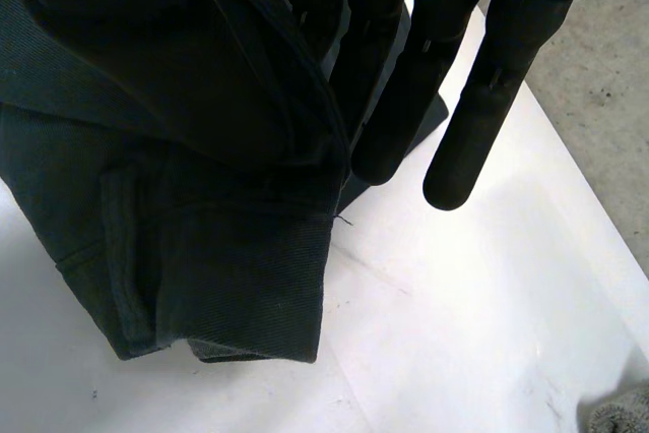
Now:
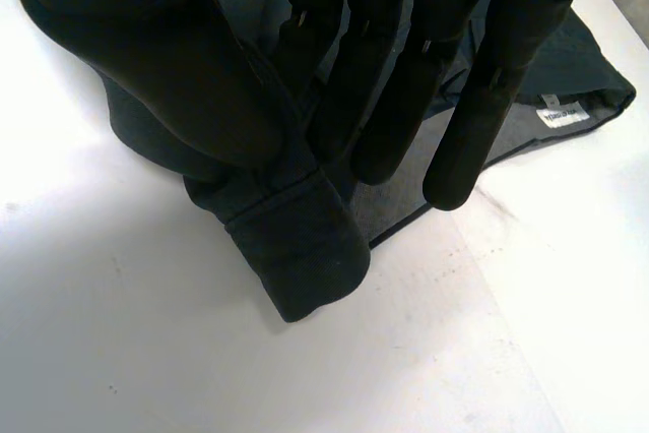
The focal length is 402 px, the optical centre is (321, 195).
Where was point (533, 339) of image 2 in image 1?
[374, 393]
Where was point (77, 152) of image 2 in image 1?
out of view
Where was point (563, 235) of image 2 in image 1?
[417, 276]
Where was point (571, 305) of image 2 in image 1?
[418, 348]
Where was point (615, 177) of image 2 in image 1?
[477, 207]
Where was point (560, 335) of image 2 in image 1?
[403, 383]
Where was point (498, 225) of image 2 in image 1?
[347, 276]
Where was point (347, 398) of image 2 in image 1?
out of view
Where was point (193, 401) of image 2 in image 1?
out of view
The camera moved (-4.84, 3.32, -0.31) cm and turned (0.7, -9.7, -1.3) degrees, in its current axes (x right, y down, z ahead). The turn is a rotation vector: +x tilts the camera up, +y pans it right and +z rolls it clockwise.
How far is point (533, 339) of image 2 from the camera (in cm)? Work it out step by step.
Same point in image 1: (374, 393)
Lens distortion: small
With the camera's turn undone = (374, 393) rotated by (-0.7, 9.7, 1.3) degrees = (441, 409)
Disparity in x = 441 - 533 = -92 px
Pixels from centre = 441 - 321 = 120 px
Depth = (focal length * move right - pixels from centre * move ahead) / disparity = (402 * (-4.84) - 120 * (-0.31)) / (-92) = (-1945.68 - (-37.2)) / (-92) = -1908.48 / (-92) = 20.7 cm
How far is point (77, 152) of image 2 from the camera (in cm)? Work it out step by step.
Same point in image 1: out of view, so can't triangulate
Depth ≈ 14.0 cm
